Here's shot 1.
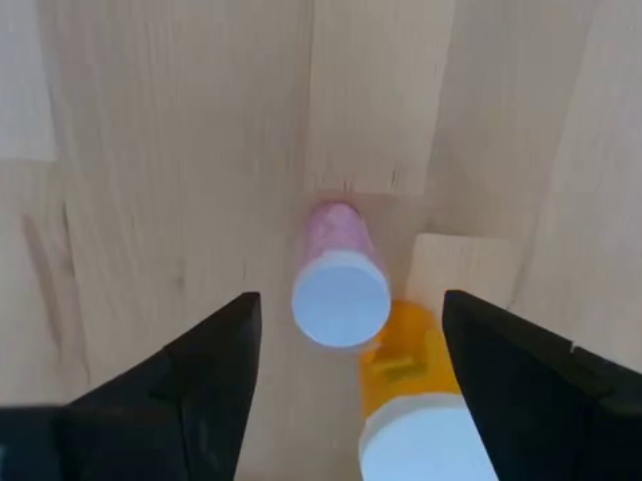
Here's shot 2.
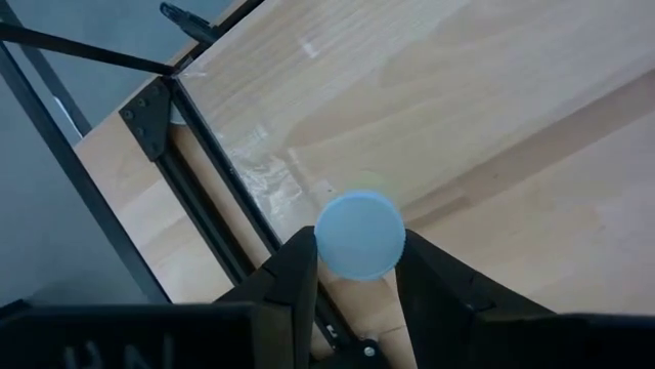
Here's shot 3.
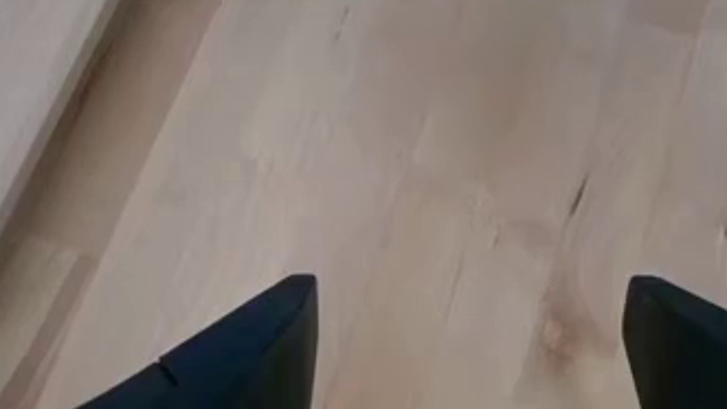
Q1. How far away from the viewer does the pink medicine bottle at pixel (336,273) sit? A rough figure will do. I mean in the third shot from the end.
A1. The pink medicine bottle at pixel (336,273) sits about 11 centimetres away.

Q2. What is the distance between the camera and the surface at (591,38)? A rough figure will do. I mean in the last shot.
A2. Looks like 43 centimetres.

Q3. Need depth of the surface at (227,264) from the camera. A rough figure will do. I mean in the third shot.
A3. It's about 40 centimetres away.

